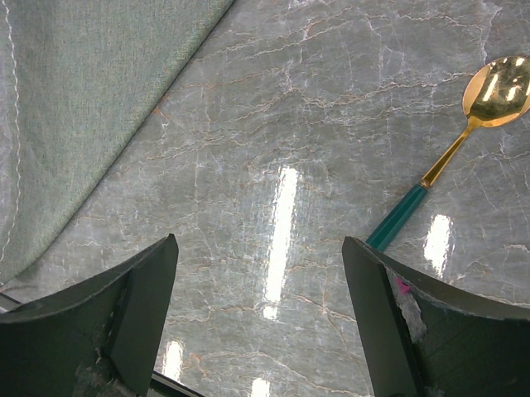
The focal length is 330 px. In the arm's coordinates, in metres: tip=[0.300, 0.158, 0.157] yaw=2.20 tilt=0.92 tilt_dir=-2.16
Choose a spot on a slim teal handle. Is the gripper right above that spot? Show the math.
Slim teal handle: at (383, 235)
Spot straight below the gripper: (330, 218)
Offset right in the picture ≈ 0.045 m
Offset up in the picture ≈ -0.012 m
Picture right, in the arm's axes = (cos(yaw), sin(yaw)) = (cos(2.20), sin(2.20)) = (-0.589, 0.808)
Picture up, in the arm's axes = (-sin(yaw), cos(yaw)) = (-0.808, -0.589)
Move = offset right * picture right + offset up * picture up = 0.045 * (-0.589, 0.808) + (-0.012) * (-0.808, -0.589) = (-0.017, 0.043) m
Target = tip + move = (0.300, 0.158) + (-0.017, 0.043) = (0.283, 0.201) m
Distance to move = sqrt((-0.017)^2 + 0.043^2) = 0.046 m
Lined up (within 0.02 m)? 0.046 >= 0.02, so no
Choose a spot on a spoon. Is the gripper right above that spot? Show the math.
Spoon: at (495, 99)
Spot straight below the gripper: (330, 218)
Offset right in the picture ≈ 0.114 m
Offset up in the picture ≈ 0.082 m
Picture right, in the arm's axes = (cos(yaw), sin(yaw)) = (cos(2.20), sin(2.20)) = (-0.589, 0.808)
Picture up, in the arm's axes = (-sin(yaw), cos(yaw)) = (-0.808, -0.589)
Move = offset right * picture right + offset up * picture up = 0.114 * (-0.589, 0.808) + 0.082 * (-0.808, -0.589) = (-0.133, 0.044) m
Target = tip + move = (0.300, 0.158) + (-0.133, 0.044) = (0.167, 0.202) m
Distance to move = sqrt((-0.133)^2 + 0.044^2) = 0.140 m
Lined up (within 0.02 m)? 0.140 >= 0.02, so no
